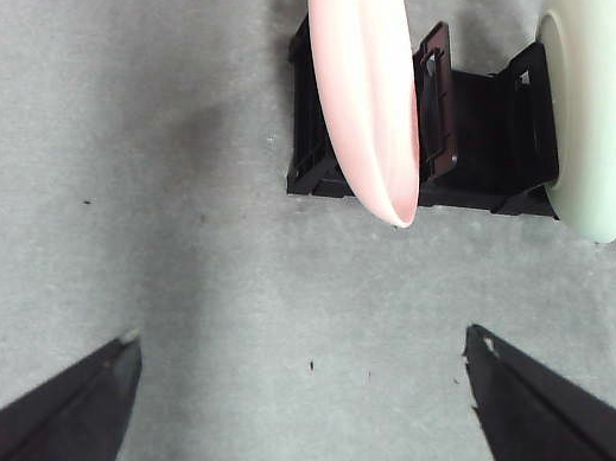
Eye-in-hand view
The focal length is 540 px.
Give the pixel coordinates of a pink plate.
x=361, y=72
